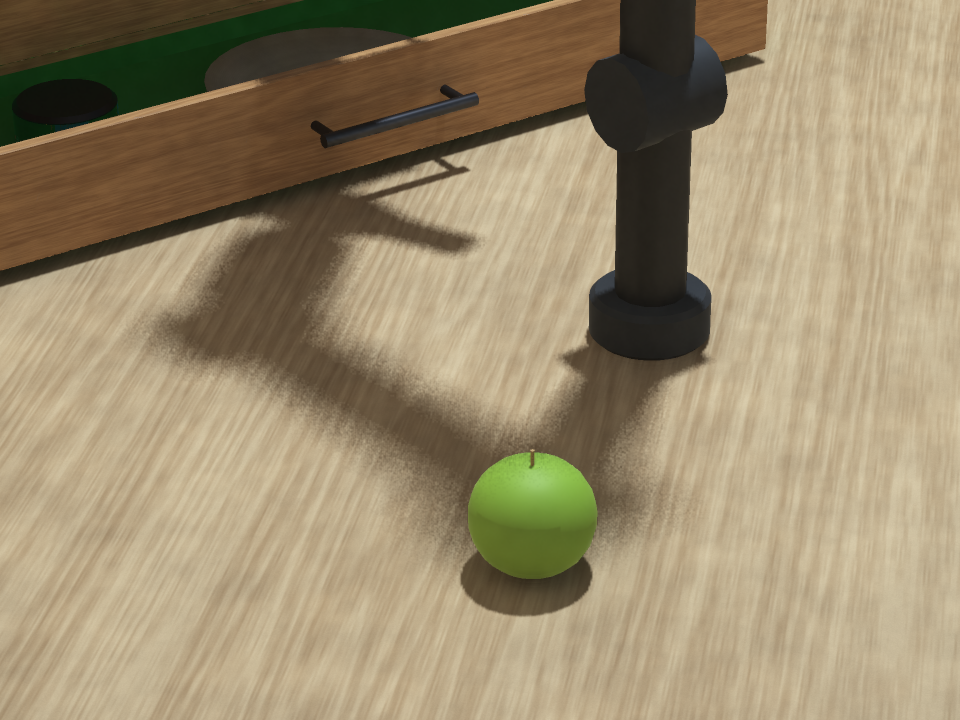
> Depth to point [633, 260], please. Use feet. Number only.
5.8
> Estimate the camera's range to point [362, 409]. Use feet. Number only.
5.7
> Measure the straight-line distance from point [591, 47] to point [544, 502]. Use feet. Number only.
2.3
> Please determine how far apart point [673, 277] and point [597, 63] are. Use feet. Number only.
0.5
